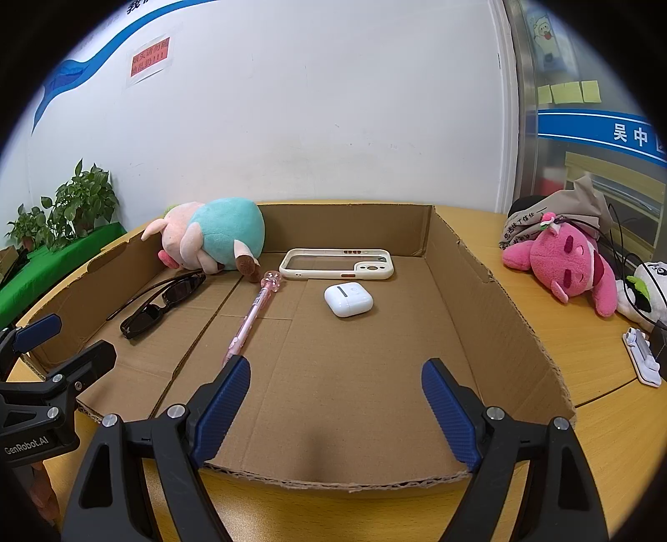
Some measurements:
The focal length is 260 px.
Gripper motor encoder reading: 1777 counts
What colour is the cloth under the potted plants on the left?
Bright green
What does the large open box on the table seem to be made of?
Brown corrugated cardboard
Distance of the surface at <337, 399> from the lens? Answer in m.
about 0.175 m
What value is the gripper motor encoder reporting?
The gripper motor encoder is reporting 1777 counts.
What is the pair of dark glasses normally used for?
They are normally worn to shield the eyes from bright light.
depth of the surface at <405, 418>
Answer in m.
about 0.158 m
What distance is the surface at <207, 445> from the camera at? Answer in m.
about 0.063 m
